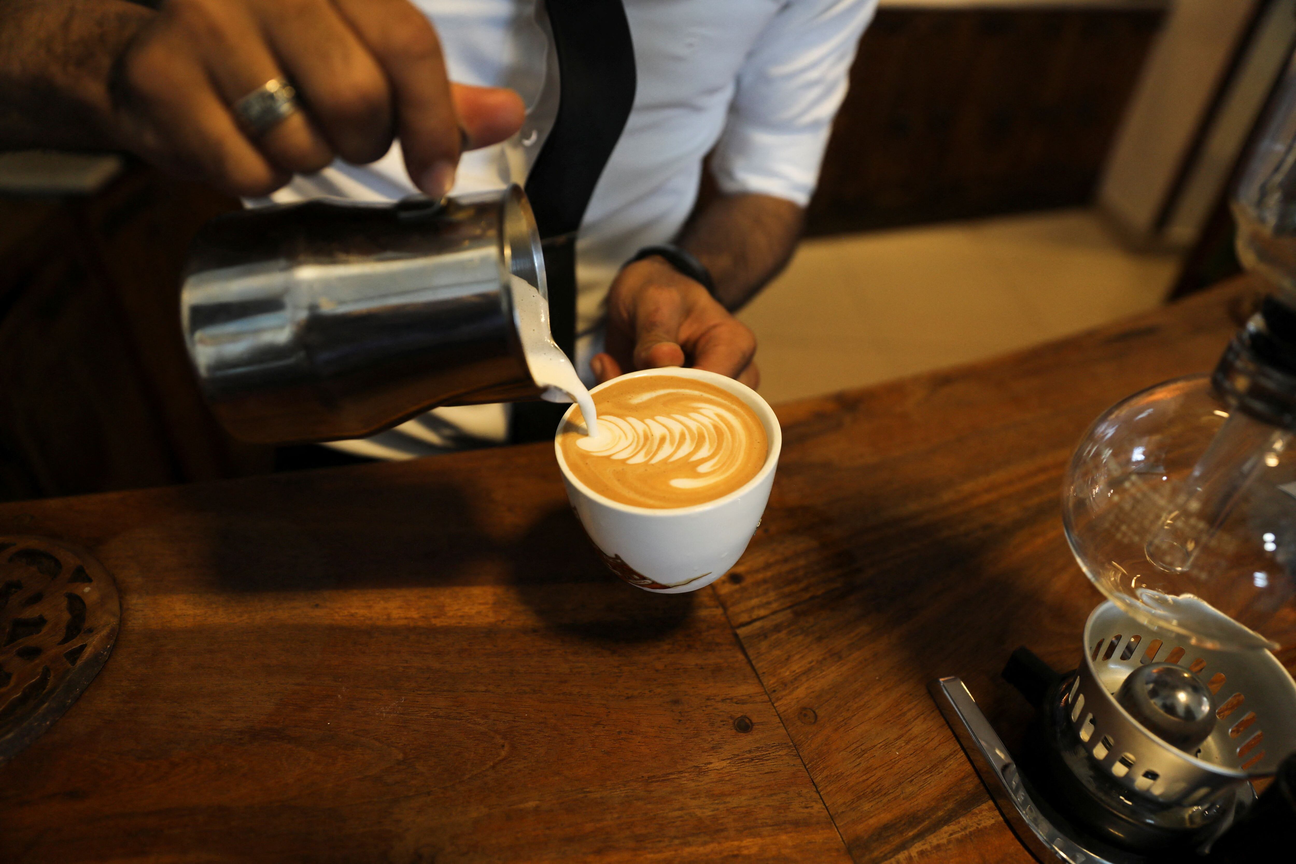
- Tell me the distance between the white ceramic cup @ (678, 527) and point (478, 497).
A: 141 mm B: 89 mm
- A
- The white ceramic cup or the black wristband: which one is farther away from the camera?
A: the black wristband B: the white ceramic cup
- A
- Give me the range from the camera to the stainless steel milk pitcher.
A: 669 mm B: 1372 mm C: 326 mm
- C
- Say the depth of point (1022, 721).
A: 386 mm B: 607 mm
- A
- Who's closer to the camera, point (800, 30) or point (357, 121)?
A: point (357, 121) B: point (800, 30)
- A
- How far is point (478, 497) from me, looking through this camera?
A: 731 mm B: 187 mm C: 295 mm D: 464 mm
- D
